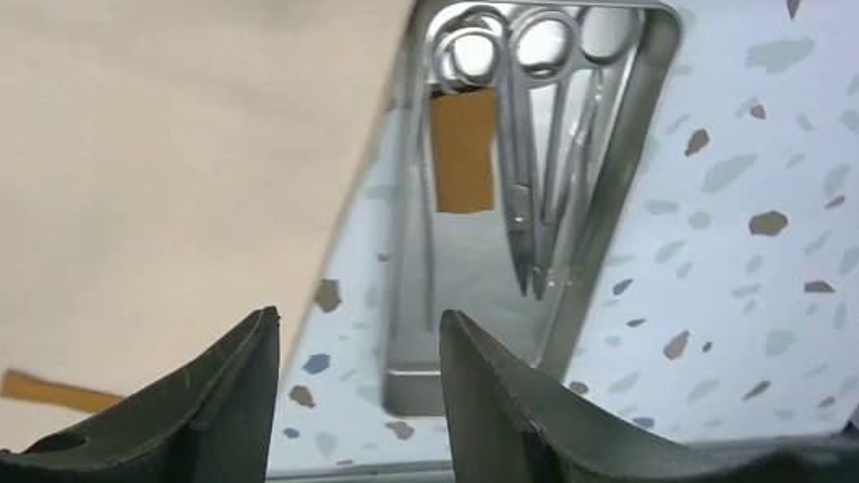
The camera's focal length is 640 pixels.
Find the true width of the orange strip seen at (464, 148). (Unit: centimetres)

2.4 centimetres.

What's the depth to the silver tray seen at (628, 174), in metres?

0.250 metres.

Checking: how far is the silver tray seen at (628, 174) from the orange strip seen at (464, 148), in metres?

0.065 metres.

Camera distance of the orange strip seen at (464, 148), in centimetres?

25.5 centimetres.

